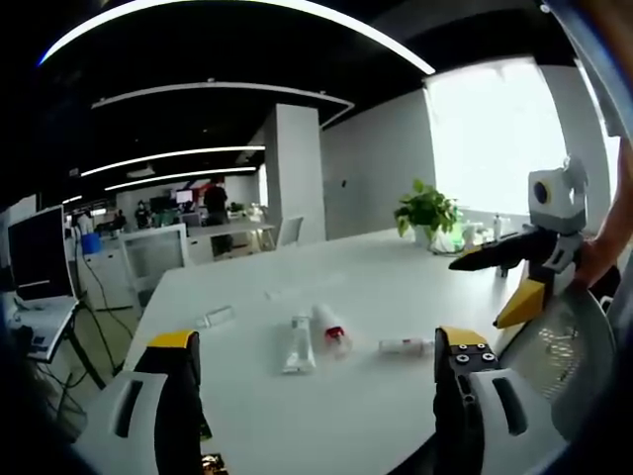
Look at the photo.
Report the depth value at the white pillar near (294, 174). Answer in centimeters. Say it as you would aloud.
three hundred four centimetres

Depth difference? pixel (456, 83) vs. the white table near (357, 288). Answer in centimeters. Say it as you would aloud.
one hundred seven centimetres

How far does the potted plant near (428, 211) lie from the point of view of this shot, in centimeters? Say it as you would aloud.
ninety-nine centimetres

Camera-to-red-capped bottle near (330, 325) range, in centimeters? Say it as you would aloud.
forty centimetres

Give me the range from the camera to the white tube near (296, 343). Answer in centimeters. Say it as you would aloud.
thirty-seven centimetres

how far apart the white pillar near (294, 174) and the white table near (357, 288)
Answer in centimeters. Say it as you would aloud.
two hundred sixty-eight centimetres

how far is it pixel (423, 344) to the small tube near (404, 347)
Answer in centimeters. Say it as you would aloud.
four centimetres

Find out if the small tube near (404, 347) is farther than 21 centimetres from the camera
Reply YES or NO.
YES

